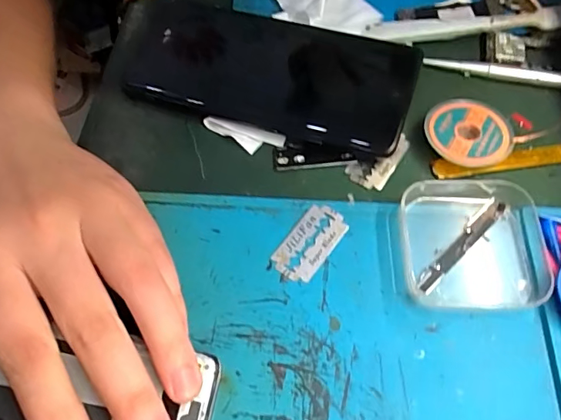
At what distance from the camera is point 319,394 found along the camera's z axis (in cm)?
19.7

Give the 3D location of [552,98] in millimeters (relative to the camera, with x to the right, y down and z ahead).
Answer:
(159, -66, 273)

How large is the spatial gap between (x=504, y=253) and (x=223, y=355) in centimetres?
14.1

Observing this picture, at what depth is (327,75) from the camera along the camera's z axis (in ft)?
0.988

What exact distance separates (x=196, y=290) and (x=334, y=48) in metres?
0.169

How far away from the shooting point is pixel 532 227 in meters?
0.227

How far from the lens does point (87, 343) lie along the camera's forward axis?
17.2 centimetres

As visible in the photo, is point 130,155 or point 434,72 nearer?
point 130,155

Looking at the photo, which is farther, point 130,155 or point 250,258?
point 130,155

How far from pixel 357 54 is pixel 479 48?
78 millimetres

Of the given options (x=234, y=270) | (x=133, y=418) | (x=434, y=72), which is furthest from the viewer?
(x=434, y=72)

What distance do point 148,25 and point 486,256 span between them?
0.257 meters

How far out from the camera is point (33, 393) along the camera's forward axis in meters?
0.163

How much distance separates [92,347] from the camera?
172 millimetres

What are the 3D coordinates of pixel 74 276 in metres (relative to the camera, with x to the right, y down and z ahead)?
(-0.078, 0.025, 0.176)

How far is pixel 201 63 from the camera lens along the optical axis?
0.321 metres

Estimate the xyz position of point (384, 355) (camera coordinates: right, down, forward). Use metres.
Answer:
(0.045, 0.064, 0.204)

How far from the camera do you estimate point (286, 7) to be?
30.4 cm

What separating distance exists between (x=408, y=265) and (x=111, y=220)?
0.445 ft

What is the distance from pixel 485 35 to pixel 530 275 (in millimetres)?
154

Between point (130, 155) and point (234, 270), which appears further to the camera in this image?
point (130, 155)

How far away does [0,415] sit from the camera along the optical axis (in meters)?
0.169

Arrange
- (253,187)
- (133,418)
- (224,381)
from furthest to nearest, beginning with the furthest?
(253,187)
(224,381)
(133,418)
